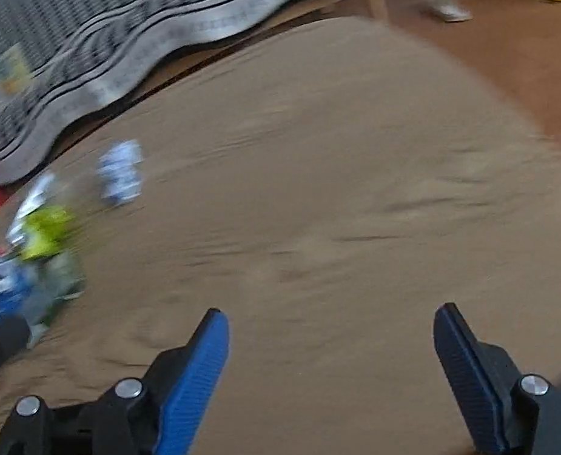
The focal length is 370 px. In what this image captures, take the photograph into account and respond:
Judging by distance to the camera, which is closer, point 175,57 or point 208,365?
point 208,365

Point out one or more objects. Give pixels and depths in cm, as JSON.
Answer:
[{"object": "wooden table", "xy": [362, 164], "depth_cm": 27.7}]

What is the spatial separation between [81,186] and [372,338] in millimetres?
415

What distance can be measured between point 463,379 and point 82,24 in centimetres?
168.9

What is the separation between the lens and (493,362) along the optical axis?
0.076 metres

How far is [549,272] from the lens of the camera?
0.173m

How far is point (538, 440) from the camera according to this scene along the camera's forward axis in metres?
0.049

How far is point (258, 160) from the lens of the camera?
32.6cm

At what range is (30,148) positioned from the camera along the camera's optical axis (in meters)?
1.005

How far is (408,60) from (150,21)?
86.5 cm

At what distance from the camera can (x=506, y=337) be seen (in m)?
0.165

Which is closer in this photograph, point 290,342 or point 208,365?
point 208,365

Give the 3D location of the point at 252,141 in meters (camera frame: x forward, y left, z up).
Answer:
(0.347, 0.028, 0.081)

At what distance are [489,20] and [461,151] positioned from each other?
4.352ft

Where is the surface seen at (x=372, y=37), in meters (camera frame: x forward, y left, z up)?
(0.396, -0.105, 0.229)

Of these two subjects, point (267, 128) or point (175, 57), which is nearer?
point (267, 128)

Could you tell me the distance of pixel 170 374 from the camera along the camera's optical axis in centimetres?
8.5

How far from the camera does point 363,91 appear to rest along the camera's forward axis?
334 mm
